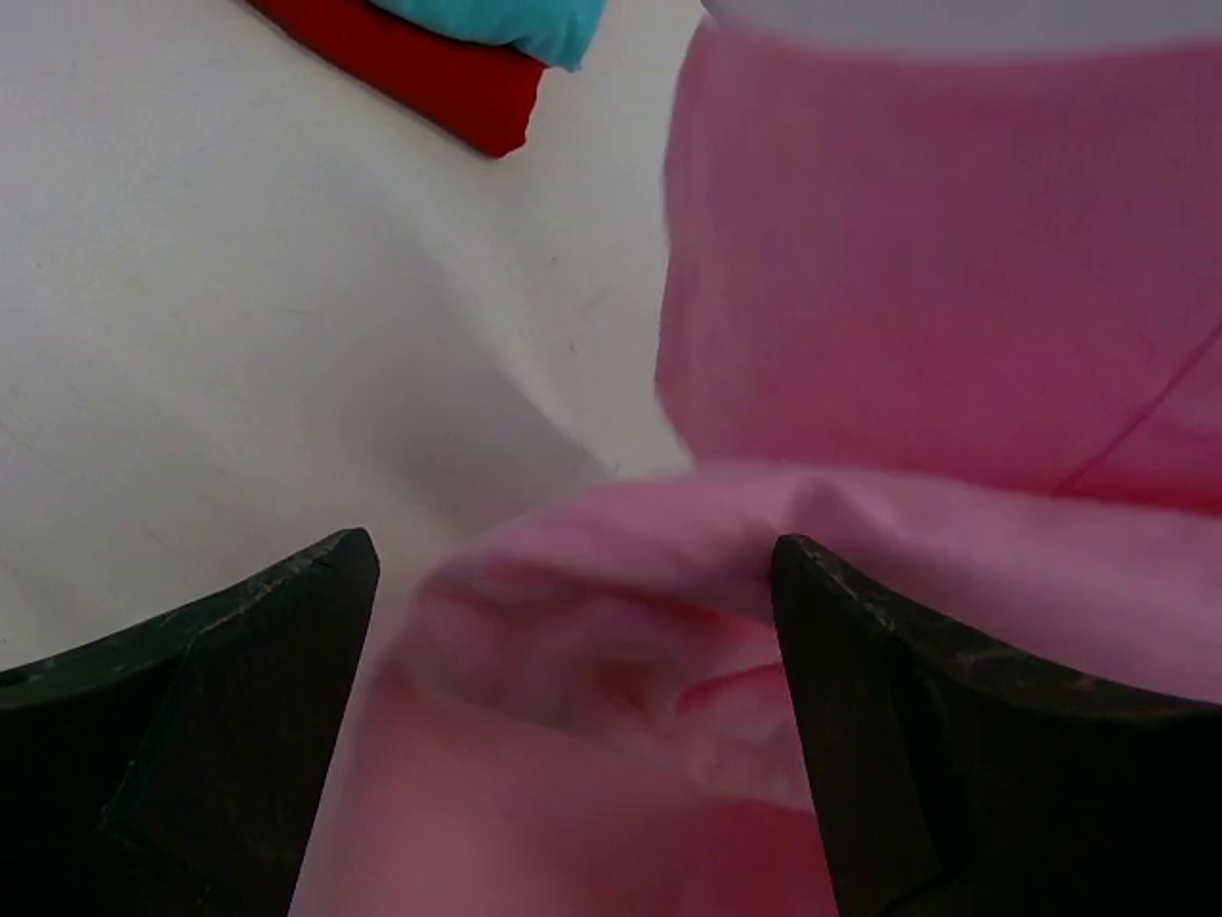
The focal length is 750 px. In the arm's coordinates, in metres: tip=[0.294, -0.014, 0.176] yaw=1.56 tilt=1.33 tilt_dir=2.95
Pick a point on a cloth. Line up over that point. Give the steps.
Cloth: pixel (478, 90)
Where the gripper would land: (313, 647)
Gap right in the image ≈ 0.027 m
Gap up in the image ≈ 0.255 m
Image right, in the arm's axes = (cos(yaw), sin(yaw)) = (cos(1.56), sin(1.56)) = (0.011, 1.000)
Image up, in the arm's axes = (-sin(yaw), cos(yaw)) = (-1.000, 0.011)
Move = gap right · image right + gap up · image up = 0.027 · (0.011, 1.000) + 0.255 · (-1.000, 0.011) = (-0.255, 0.030) m
Target = tip + move = (0.294, -0.014) + (-0.255, 0.030) = (0.039, 0.016) m
Distance to move = √((-0.255)² + 0.030²) = 0.257 m
Already lined up (within 0.02 m)? 0.257 ≥ 0.02, so no
